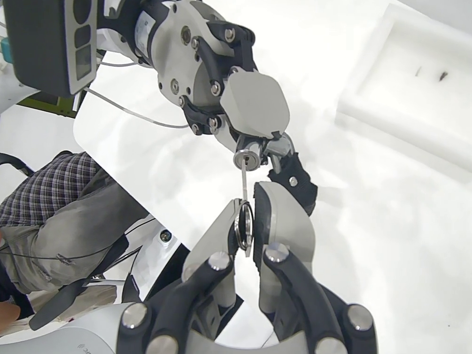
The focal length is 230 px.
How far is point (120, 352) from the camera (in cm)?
6.1
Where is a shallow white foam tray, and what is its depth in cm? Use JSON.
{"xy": [425, 83], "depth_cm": 33.9}
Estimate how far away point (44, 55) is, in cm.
11.2
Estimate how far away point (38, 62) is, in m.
0.114
